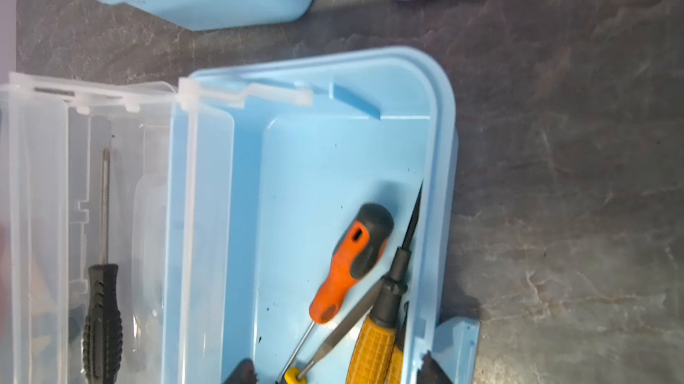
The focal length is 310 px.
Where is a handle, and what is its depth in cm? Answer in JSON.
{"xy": [370, 359], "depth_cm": 18.4}
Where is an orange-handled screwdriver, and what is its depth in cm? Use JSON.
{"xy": [357, 251], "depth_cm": 18.3}
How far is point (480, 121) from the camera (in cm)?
16.6
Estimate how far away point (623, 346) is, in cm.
14.1
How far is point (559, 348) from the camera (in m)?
0.153
